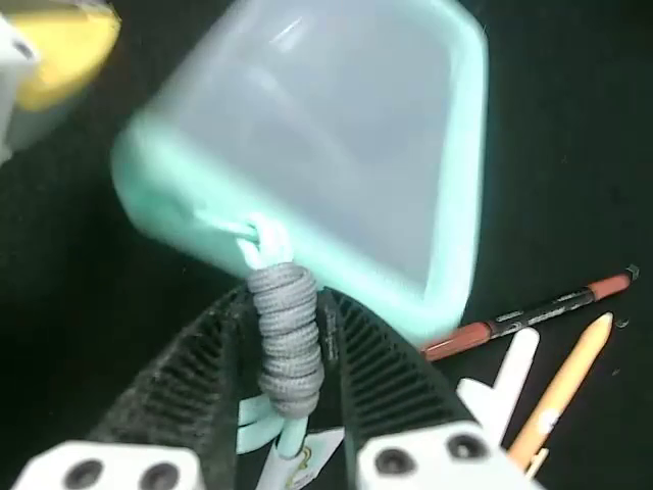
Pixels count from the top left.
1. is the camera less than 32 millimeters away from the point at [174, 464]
No.
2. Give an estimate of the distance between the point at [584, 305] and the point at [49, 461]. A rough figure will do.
263 millimeters.
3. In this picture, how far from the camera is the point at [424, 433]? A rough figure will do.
81 millimeters.
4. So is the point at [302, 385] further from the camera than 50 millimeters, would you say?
Yes.
